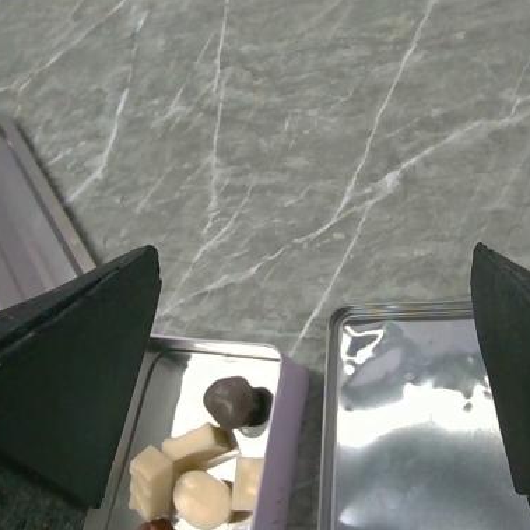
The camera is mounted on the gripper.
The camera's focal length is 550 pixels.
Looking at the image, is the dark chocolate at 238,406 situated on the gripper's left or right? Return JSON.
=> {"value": "left"}
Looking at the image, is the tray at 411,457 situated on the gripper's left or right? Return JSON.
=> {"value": "right"}
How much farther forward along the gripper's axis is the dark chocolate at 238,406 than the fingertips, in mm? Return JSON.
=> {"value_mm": 29}
